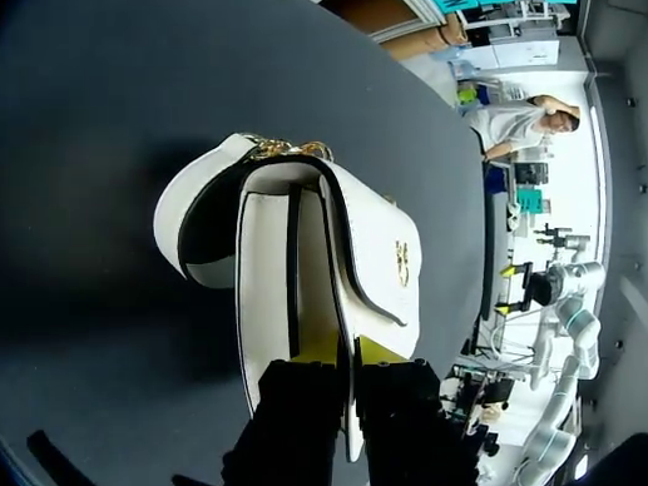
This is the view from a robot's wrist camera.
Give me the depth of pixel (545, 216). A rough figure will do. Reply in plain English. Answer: Depth: 3485 millimeters.
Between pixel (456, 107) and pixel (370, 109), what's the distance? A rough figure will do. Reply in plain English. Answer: I get 4265 millimeters.
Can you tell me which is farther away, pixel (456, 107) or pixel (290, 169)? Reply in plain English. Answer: Pixel (456, 107) is deeper.
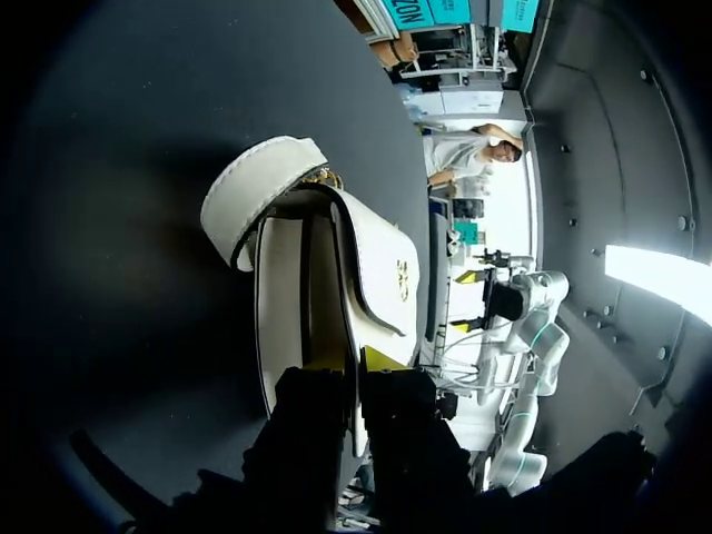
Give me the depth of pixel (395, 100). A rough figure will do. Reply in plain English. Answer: Depth: 395 millimeters.
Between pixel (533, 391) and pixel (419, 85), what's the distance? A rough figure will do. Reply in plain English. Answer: I get 4212 millimeters.
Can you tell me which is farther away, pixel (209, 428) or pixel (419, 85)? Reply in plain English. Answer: Pixel (419, 85) is deeper.
